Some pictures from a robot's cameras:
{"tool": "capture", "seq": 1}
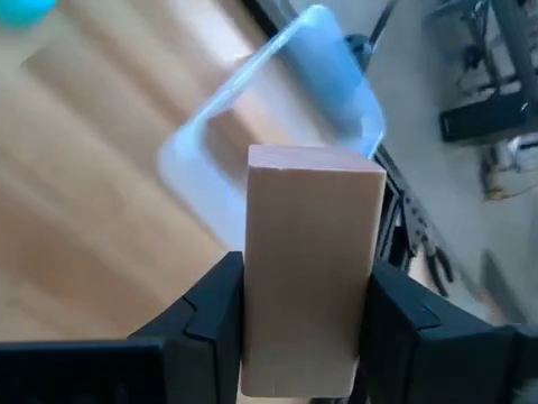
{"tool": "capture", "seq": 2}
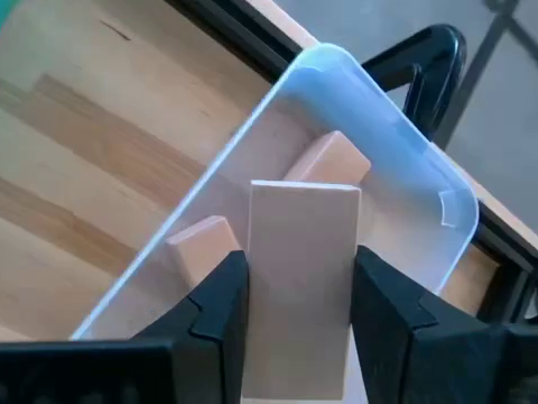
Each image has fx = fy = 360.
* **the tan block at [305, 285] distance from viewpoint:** 0.096 m
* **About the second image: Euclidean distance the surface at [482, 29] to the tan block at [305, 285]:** 1.774 m
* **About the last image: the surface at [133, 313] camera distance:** 0.195 m
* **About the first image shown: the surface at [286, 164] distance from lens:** 0.081 m
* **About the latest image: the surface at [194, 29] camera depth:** 0.204 m
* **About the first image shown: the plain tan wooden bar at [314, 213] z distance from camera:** 0.080 m
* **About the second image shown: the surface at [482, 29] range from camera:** 1.476 m
